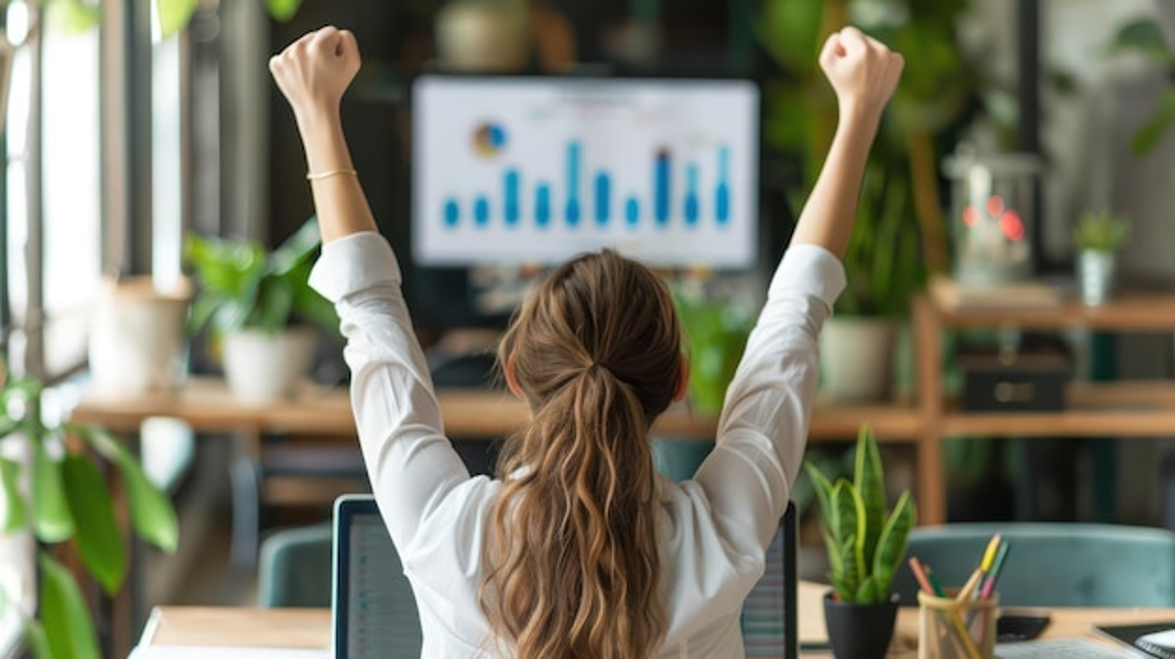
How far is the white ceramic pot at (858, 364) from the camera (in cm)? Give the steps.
Opposite edges: (854, 316), (854, 403)
True span: about 19.1 cm
Apparent span = 403 - 316 = 87 px
Focal length: about 1820 px
Depth = focal length * true span / apparent span = 1820 * 19.1 / 87 = 399.6 cm
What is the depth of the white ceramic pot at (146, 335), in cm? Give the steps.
Opposite edges: (139, 275), (139, 394)
True span: about 25.0 cm
Apparent span = 394 - 275 = 119 px
Depth = focal length * true span / apparent span = 1820 * 25.0 / 119 = 382.4 cm
